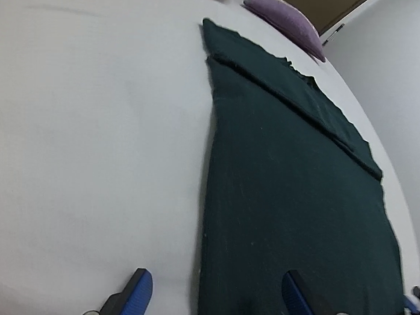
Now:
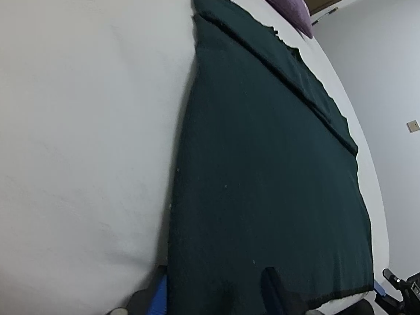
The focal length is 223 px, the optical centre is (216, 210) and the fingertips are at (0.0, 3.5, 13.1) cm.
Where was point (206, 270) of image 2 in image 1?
out of view
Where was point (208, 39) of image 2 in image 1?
[224, 85]
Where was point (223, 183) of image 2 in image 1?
[249, 240]
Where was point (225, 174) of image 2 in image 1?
[252, 228]
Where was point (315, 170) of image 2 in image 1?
[340, 205]
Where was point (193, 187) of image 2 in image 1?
[219, 248]
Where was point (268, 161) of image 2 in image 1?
[294, 205]
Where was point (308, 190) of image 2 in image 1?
[334, 227]
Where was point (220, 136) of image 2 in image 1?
[245, 188]
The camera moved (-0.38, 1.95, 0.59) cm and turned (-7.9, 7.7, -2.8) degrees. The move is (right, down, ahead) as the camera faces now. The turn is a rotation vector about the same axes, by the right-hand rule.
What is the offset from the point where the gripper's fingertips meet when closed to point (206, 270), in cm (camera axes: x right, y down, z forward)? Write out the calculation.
In image 1: out of view, so can't triangulate
Depth ≈ 12.4 cm
Right of the camera = (x - centre x) · depth / focal length = (206 - 216) · 12.4 / 223 = -0.6 cm
Down from the camera = (y - centre y) · depth / focal length = (270 - 210) · 12.4 / 223 = 3.3 cm
Offset = (right, down, depth) - fingertips = (-0.6, 3.3, 12.4) - (0.0, 3.5, 13.1) = (-0.6, -0.2, -0.7) cm
Would closing now pinch that exact spot? yes
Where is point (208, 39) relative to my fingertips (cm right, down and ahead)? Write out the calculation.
In image 1: (224, 85)
Lens distortion: too large to triangulate
Depth ≈ 19.5 cm
Right of the camera ≈ -0.8 cm
Down from the camera ≈ -19.1 cm
Offset = (right, down, depth) - fingertips = (-0.8, -19.1, 19.5) - (0.0, 3.5, 13.1) = (-0.8, -22.6, 6.4) cm
Would closing now pinch that exact spot? no
